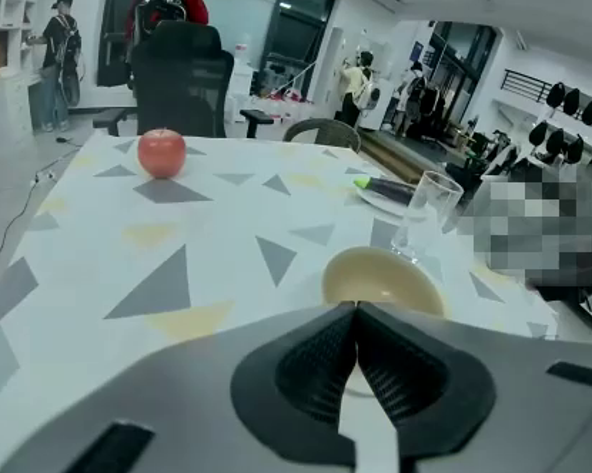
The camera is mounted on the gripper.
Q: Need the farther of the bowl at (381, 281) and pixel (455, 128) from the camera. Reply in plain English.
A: Of the bowl at (381, 281) and pixel (455, 128), the one sitting further away is pixel (455, 128).
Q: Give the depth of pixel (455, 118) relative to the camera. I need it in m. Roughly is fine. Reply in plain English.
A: The z-distance from the camera to pixel (455, 118) is 3.8m.
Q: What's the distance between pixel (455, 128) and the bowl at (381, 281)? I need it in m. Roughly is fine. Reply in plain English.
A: Measured in 3D, the distance from pixel (455, 128) to the bowl at (381, 281) is 5.6m.
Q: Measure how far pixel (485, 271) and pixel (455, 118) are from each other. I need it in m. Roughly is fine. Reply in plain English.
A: The distance of pixel (485, 271) from pixel (455, 118) is about 5.7m.
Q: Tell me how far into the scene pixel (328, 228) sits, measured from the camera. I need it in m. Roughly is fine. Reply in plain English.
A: The scene depth at pixel (328, 228) is 0.3m.
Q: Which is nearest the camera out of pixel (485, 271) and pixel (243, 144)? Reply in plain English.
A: Out of pixel (485, 271) and pixel (243, 144), closest to the camera is pixel (485, 271).
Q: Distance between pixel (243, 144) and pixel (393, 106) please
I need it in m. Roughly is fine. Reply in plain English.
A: Going straight from pixel (243, 144) to pixel (393, 106) covers 4.1m.
